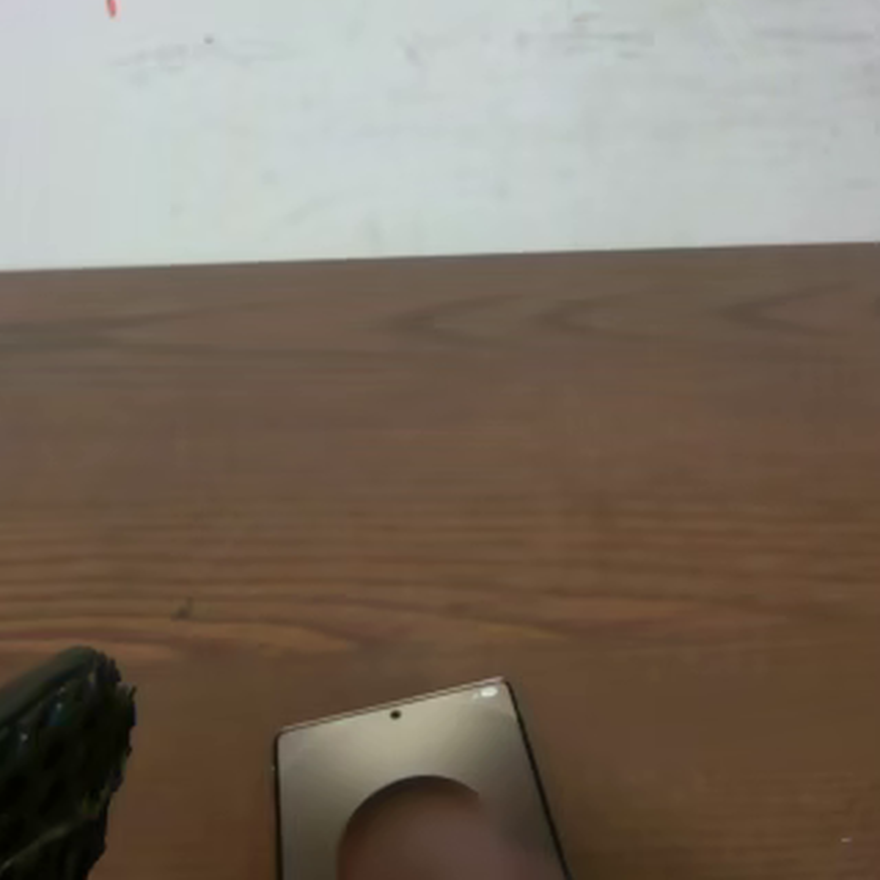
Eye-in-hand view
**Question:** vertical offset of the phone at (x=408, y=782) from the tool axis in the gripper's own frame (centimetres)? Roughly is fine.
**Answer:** Down by 15 cm.

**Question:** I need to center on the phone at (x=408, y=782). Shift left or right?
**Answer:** Left!

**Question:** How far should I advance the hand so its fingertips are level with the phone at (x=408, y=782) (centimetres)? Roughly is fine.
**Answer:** Approx. 11 cm.

